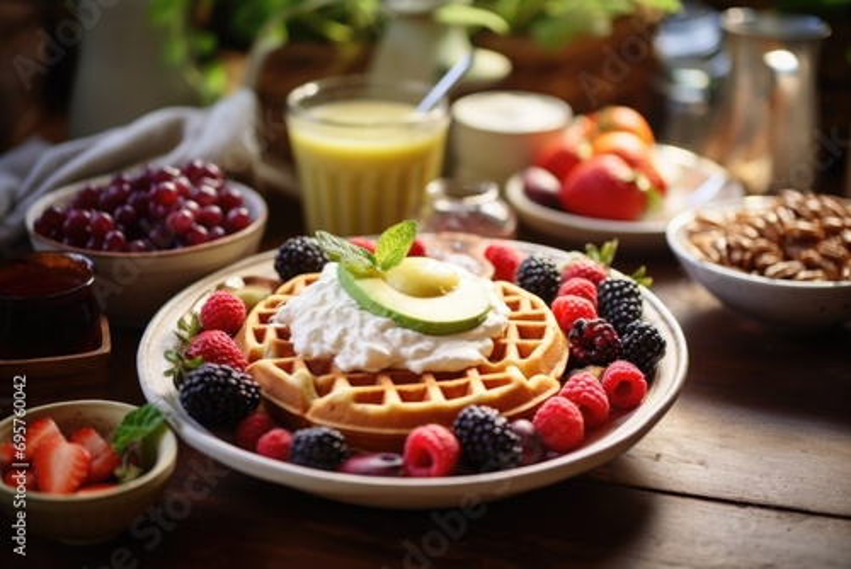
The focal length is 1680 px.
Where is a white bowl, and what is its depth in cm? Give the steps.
Location: (152, 270)
Edge pixels: (36, 249), (256, 251)
Size in pixels = sqrt((256 - 36)^2 + (251 - 249)^2) = 220 px
Physical size ≈ 12.8 cm
Distance from the camera = focal length * physical size / size in pixels = 1680 * 12.8 / 220 = 97.7 cm
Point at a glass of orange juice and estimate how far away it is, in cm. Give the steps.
Location: (363, 150)
Edge pixels: (327, 230), (399, 80)
Size in pixels = sqrt((399 - 327)^2 + (230 - 80)^2) = 166 px
Physical size ≈ 11.1 cm
Distance from the camera = focal length * physical size / size in pixels = 1680 * 11.1 / 166 = 112.3 cm
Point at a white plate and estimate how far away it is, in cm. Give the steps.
Location: (404, 488)
Edge pixels: (148, 401), (644, 431)
Size in pixels = sqrt((644 - 148)^2 + (431 - 401)^2) = 497 px
Physical size ≈ 23.6 cm
Distance from the camera = focal length * physical size / size in pixels = 1680 * 23.6 / 497 = 79.8 cm
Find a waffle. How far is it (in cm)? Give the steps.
Location: (404, 390)
Edge pixels: (257, 380), (564, 367)
Size in pixels = sqrt((564 - 257)^2 + (380 - 367)^2) = 307 px
Physical size ≈ 15.4 cm
Distance from the camera = focal length * physical size / size in pixels = 1680 * 15.4 / 307 = 84.3 cm
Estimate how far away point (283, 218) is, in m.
1.181
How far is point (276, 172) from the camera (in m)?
1.252
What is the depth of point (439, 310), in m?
0.860
